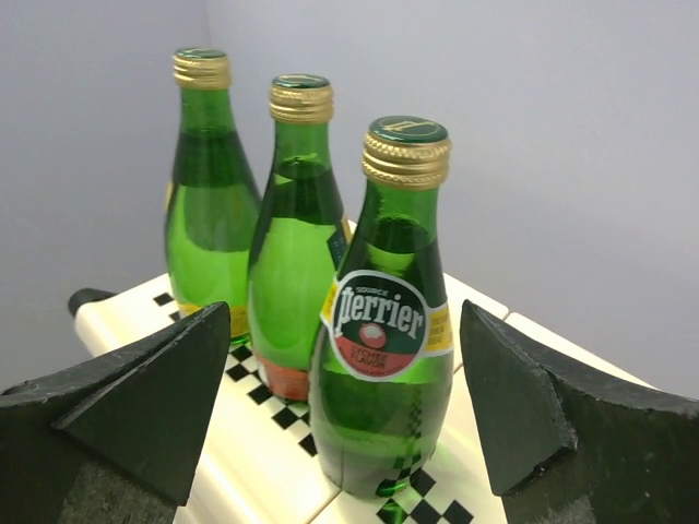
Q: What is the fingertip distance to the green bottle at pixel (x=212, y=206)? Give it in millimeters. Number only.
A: 138
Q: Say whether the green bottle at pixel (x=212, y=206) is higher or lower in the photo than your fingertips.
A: higher
